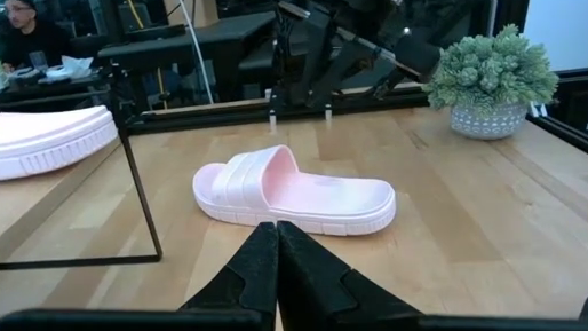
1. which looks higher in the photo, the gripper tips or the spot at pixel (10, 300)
the gripper tips
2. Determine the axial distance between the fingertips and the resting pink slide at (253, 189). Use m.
0.273
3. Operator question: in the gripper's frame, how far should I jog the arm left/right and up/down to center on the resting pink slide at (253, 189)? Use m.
0.001 to the right and 0.096 down
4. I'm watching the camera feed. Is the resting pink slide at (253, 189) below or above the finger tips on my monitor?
above
